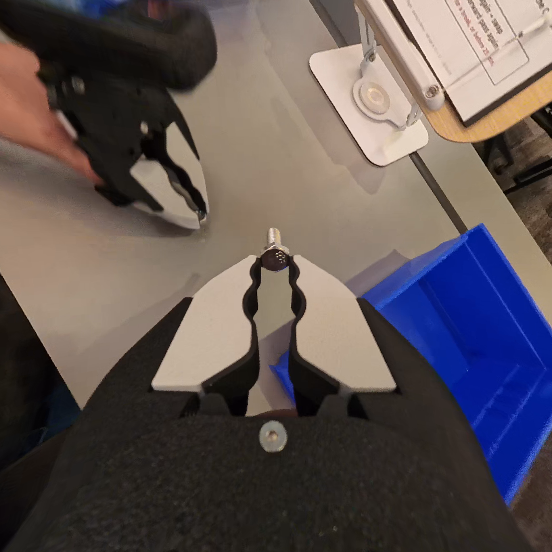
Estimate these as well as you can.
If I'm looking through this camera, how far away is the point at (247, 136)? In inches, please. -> The point at (247, 136) sits about 13.0in away.
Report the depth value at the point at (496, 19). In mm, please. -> 226mm, roughly.
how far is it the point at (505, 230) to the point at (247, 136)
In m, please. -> They're about 0.516m apart.
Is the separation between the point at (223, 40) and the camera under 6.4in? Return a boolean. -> false
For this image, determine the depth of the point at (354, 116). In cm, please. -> Maybe 39.6cm.
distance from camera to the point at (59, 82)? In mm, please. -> Maybe 134mm.
